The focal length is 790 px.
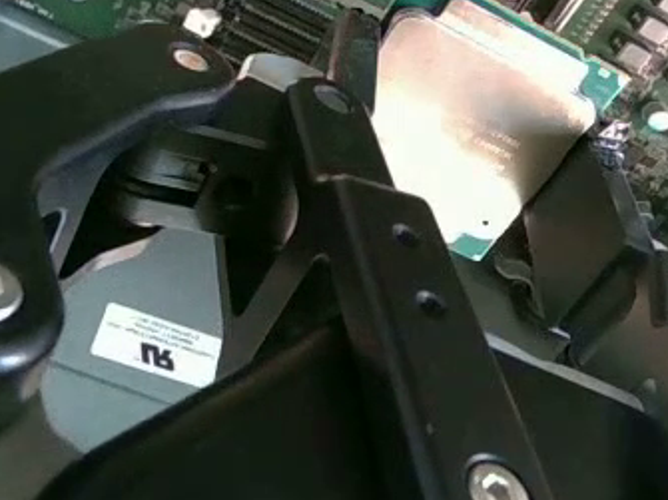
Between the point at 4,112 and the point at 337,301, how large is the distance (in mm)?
39

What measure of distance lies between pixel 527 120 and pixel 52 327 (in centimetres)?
10.2

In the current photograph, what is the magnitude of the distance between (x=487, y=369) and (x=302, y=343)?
0.02m

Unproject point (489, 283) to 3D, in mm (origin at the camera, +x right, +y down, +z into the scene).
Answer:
(56, 12, 285)

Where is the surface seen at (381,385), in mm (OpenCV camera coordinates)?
(4, 12, 70)

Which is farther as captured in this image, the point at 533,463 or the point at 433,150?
the point at 433,150

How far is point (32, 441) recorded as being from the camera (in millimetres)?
67

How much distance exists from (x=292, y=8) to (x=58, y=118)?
17.7 centimetres

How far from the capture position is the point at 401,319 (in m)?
0.07

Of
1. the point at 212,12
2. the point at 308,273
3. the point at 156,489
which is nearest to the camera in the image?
the point at 156,489

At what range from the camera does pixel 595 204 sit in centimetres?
13.6

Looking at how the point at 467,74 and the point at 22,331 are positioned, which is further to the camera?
the point at 467,74

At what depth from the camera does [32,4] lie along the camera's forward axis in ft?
0.86

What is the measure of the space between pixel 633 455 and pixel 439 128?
0.257 feet

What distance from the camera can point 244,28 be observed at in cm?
25.5

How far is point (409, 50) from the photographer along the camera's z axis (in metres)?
0.14

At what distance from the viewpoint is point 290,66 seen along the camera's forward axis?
4.84 inches

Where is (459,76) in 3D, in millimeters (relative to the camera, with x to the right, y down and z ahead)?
(23, -31, 139)

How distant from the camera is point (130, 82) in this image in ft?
0.31

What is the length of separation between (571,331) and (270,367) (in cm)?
7.1

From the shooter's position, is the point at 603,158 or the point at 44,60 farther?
the point at 603,158

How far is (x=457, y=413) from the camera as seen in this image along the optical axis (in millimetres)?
68

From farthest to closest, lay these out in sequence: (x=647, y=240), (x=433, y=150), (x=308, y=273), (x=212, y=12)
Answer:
(x=212, y=12) > (x=433, y=150) > (x=647, y=240) > (x=308, y=273)
